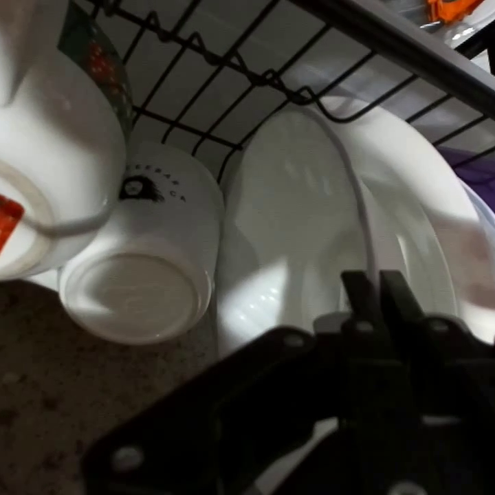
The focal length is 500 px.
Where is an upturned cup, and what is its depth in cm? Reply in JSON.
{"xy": [158, 226], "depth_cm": 25.7}
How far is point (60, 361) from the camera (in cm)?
33.5
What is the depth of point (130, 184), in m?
0.274
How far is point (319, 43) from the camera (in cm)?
18.9
